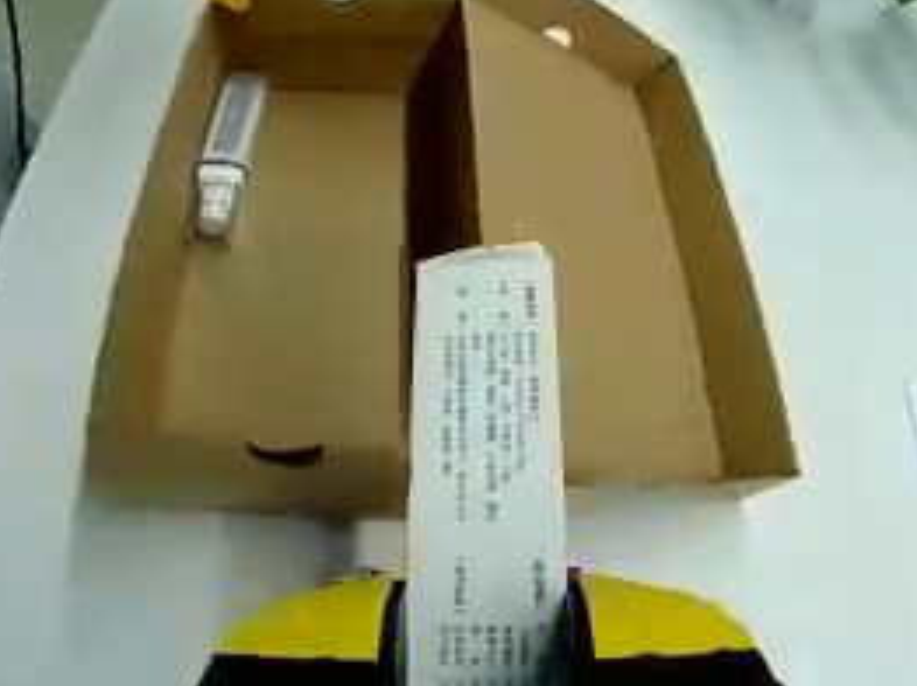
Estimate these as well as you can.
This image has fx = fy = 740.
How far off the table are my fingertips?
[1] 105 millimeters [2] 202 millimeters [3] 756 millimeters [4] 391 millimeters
2
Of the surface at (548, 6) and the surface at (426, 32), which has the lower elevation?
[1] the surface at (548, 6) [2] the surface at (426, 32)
2
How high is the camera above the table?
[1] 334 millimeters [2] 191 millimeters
1
